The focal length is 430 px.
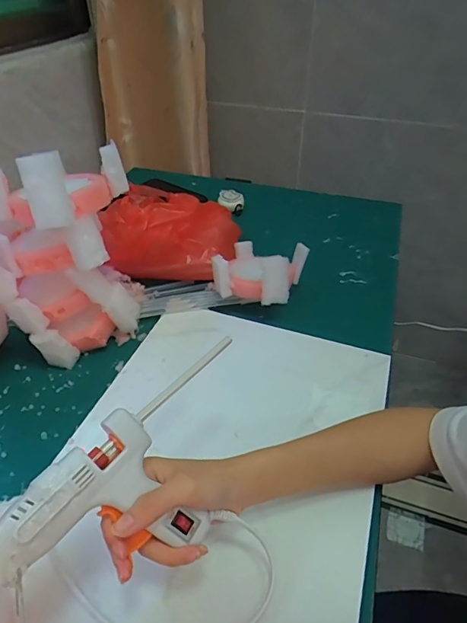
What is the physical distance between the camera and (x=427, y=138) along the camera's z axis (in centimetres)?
107.9

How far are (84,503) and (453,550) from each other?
3.608 feet

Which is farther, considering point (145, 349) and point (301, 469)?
point (145, 349)

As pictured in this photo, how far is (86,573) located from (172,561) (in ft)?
0.327

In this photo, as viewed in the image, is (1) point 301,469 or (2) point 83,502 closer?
(2) point 83,502

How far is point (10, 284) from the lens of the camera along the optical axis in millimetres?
459

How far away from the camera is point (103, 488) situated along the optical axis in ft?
0.908

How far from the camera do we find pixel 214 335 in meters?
0.551

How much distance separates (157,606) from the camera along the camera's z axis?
1.065ft

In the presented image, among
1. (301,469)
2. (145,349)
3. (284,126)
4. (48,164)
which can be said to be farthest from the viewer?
(284,126)

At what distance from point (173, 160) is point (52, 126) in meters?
0.297

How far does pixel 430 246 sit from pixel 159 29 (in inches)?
34.39

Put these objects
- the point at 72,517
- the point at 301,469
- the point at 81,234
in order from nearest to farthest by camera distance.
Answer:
the point at 72,517 → the point at 301,469 → the point at 81,234

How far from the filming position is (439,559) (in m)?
1.031

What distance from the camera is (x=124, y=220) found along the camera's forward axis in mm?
555

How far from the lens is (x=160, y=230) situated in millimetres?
572

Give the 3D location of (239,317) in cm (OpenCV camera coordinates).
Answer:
(0.8, 0.8, 57.7)

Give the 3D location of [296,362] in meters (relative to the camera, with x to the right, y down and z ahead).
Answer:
(0.078, 0.063, 0.529)

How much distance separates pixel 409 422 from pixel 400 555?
0.845m

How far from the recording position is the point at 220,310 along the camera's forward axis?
1.921ft

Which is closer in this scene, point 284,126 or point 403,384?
point 284,126

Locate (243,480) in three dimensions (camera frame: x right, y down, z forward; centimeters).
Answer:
(0.8, 12.8, 32.1)

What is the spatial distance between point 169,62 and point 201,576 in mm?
936
